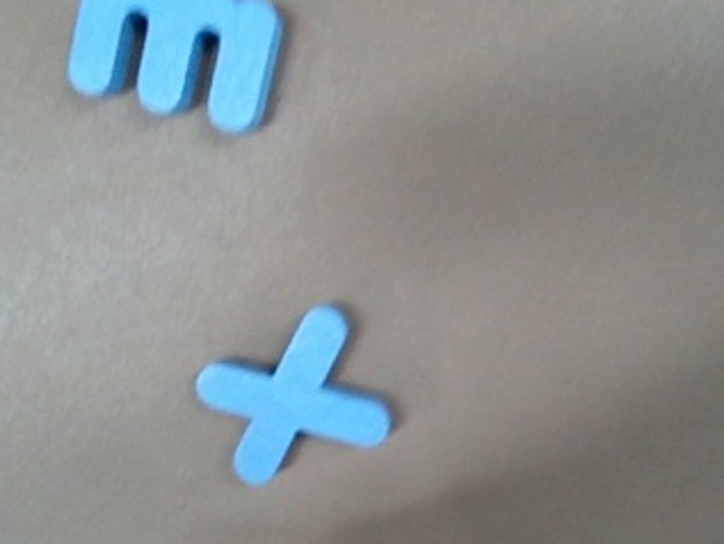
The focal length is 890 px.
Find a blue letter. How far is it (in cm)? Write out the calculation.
Pixel: (181, 12)
Opposite edges: (78, 20), (273, 71)
Span in the image = sqrt((273 - 78)^2 + (71 - 20)^2) = 202 px
True span: about 3.8 cm
Distance = focal length * true span / span in the image = 890 * 3.8 / 202 = 16.7 cm
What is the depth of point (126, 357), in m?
0.181
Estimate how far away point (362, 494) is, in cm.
18.3
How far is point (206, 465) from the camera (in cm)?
18.4
